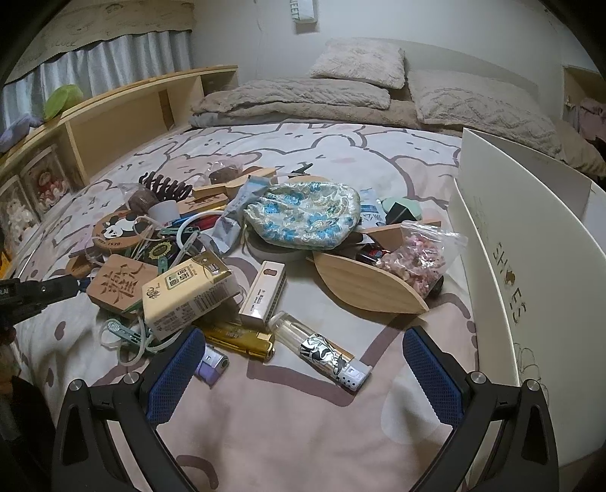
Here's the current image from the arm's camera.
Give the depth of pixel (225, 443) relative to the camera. 10.2 cm
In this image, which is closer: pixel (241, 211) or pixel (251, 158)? pixel (241, 211)
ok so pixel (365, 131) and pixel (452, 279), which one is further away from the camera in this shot pixel (365, 131)
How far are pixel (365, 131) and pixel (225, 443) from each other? 70.6 cm
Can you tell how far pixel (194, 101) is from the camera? 82.0 cm
